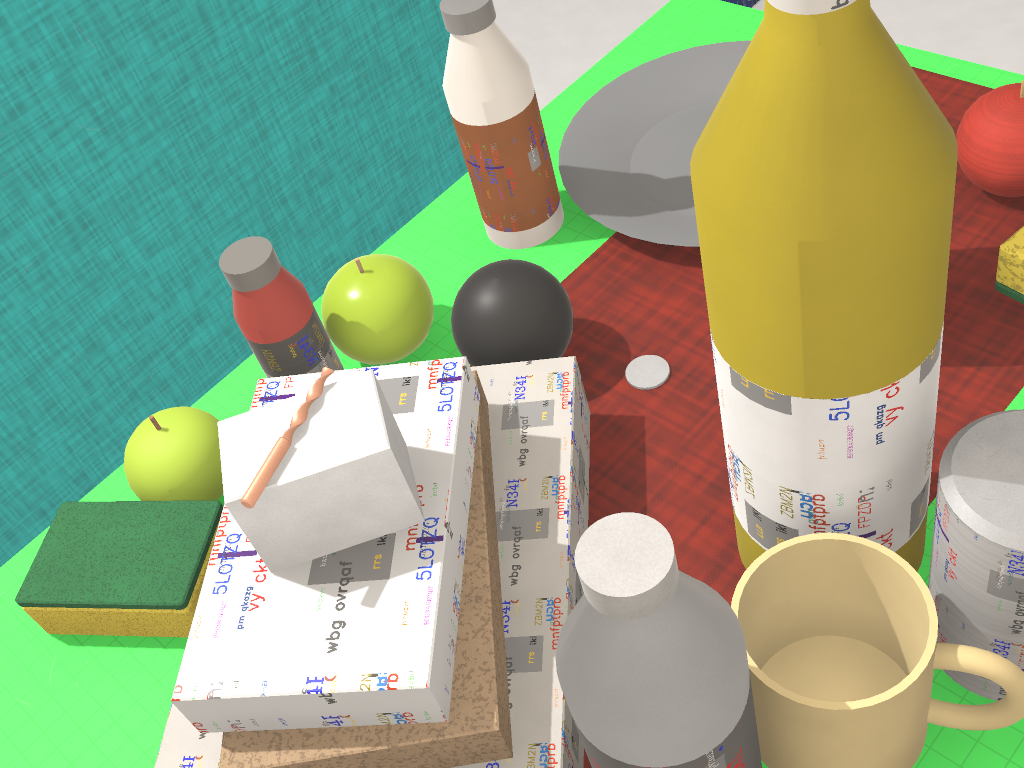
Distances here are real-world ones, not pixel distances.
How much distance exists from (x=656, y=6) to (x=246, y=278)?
2.106 meters

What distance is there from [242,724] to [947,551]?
0.941 feet

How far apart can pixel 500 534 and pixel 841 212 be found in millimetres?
246

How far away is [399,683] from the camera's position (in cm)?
43.5

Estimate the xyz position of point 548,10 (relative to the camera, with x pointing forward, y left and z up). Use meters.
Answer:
(2.602, -0.083, 0.846)

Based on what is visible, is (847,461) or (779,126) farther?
(847,461)

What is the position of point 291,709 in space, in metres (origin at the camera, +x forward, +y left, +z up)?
(0.452, 0.087, -0.128)

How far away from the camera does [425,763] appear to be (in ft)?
1.524

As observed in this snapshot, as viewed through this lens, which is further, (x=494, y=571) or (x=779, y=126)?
(x=494, y=571)

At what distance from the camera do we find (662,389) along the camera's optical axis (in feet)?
2.116

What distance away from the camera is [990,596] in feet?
1.419

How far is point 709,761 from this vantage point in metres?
0.384

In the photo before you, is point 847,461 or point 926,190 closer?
point 926,190

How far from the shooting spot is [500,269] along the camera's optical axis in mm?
636

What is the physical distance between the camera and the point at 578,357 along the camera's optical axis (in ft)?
2.216

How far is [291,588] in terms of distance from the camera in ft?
1.560

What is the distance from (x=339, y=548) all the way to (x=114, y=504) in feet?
0.678
